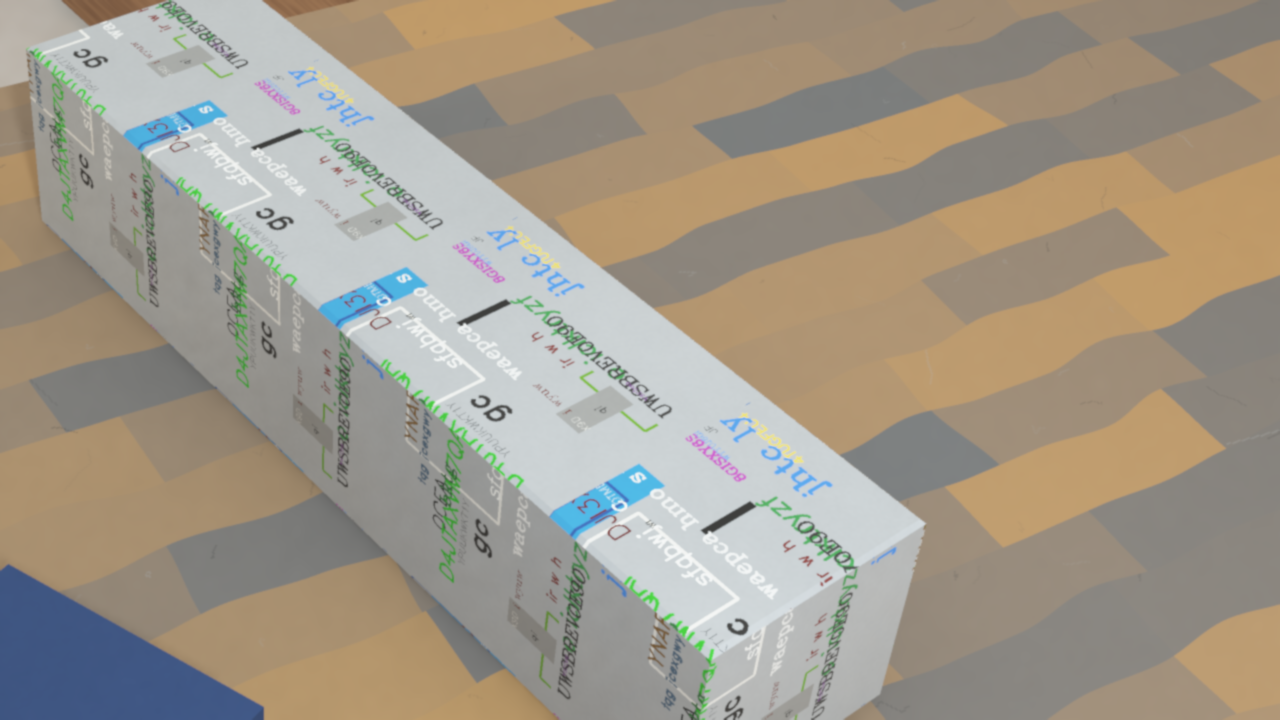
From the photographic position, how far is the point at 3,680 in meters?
0.28

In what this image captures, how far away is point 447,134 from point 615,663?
6.55 inches

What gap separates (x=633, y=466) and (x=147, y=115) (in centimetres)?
11.5

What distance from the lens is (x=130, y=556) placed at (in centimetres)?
35.3

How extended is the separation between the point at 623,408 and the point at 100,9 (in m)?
1.34

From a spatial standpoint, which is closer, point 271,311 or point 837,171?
point 271,311

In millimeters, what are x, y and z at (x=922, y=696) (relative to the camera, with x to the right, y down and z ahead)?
(45, 54, 348)

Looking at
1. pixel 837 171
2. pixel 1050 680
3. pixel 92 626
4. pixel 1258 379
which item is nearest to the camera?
pixel 92 626

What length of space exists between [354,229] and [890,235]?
12.8 cm

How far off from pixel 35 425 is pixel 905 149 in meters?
0.19

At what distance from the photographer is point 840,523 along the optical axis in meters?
0.32

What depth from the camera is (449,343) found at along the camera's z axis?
1.113ft

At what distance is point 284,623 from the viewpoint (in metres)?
0.35

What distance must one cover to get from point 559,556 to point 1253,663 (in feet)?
0.41

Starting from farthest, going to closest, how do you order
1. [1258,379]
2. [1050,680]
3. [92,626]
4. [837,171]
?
[837,171], [1258,379], [1050,680], [92,626]

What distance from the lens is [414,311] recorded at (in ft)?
1.13

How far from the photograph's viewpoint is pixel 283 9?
137.5cm

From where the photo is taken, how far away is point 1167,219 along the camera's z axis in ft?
1.49

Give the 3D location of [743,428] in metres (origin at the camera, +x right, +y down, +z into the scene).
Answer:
(0.016, 0.010, 0.332)

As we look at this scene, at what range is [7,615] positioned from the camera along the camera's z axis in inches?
11.23

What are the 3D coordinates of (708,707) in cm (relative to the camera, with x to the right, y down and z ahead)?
(1.0, 4.9, 30.5)
